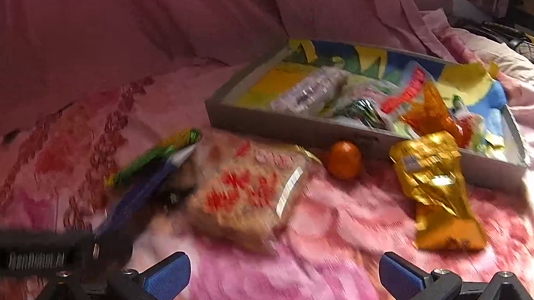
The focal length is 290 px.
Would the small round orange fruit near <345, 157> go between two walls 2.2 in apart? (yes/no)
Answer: yes
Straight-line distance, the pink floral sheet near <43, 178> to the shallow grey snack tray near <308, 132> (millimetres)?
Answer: approximately 334 mm
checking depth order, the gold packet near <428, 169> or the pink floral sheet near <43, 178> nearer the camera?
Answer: the gold packet
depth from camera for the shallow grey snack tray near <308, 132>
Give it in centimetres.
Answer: approximately 28.6 cm
